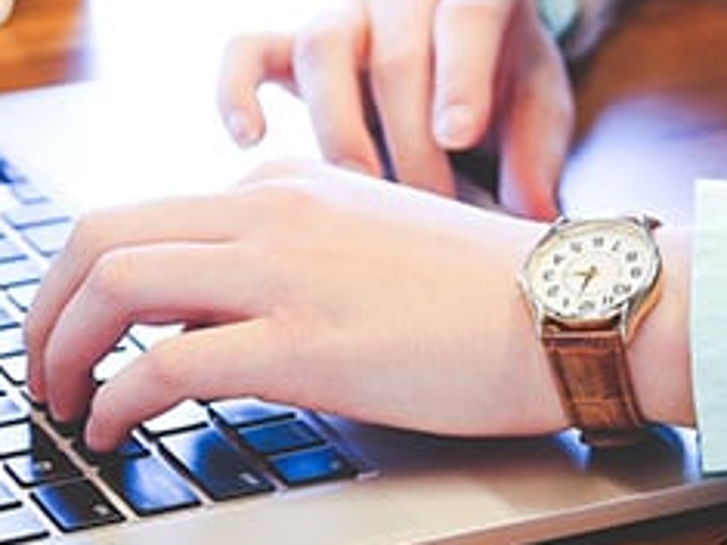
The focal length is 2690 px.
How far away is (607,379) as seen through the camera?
796 mm

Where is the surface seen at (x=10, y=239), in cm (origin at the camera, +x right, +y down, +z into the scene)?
(-13, -1, 100)

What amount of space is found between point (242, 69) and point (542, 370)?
1.09ft

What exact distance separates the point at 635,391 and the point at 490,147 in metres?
0.28

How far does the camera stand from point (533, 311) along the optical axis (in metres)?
0.80

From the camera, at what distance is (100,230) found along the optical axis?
85 cm

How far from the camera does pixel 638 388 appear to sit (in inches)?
31.6

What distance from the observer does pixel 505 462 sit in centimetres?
81

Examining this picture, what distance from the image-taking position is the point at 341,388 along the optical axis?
81 cm

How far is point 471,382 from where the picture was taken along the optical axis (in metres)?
0.80

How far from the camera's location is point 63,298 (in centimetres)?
85

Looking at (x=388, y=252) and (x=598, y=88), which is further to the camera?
(x=598, y=88)

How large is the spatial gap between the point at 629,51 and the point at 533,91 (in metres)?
0.12

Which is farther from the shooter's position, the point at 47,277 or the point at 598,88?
the point at 598,88

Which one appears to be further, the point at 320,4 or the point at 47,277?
the point at 320,4

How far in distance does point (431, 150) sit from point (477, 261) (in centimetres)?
21

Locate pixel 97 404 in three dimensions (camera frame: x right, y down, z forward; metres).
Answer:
(-0.08, 0.04, 0.81)

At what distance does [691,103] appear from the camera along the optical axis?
113 cm

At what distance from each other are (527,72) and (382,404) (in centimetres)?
32

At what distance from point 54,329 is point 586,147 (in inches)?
12.4

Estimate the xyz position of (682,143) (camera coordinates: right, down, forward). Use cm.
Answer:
(13, -5, 109)
